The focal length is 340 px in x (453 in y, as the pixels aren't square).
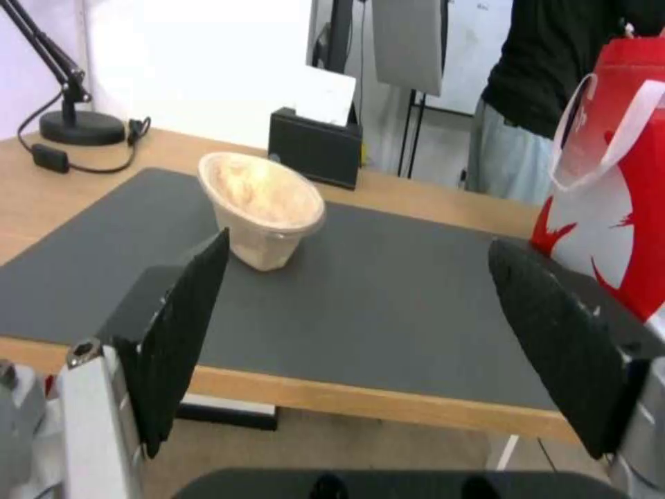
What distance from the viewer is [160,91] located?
857 mm

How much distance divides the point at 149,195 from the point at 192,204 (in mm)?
63

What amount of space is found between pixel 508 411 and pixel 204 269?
329 mm

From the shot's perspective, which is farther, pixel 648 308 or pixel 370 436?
pixel 370 436

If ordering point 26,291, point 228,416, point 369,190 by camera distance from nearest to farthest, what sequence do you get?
point 26,291
point 369,190
point 228,416

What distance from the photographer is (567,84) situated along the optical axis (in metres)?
1.192

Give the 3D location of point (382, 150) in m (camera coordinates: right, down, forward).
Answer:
(0.526, -0.781, 3.465)

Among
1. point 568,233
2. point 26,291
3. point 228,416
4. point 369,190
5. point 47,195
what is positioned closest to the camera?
point 26,291

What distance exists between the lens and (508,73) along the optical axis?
51.66 inches

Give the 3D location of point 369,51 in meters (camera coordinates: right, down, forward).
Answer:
(0.356, -1.404, 3.139)

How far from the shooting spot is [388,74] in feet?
7.040

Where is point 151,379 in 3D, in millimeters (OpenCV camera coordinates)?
(-44, 23, 82)

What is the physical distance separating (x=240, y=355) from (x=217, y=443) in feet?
3.238

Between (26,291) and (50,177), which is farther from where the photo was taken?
(50,177)

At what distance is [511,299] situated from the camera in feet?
0.379

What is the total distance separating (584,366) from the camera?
86 millimetres

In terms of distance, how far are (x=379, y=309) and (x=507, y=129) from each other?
1198mm

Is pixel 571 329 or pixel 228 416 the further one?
pixel 228 416

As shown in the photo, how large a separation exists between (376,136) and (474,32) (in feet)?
3.615

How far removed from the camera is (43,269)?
1.070 feet

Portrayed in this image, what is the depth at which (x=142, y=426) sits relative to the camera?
0.081 m

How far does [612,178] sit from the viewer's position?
1.586ft
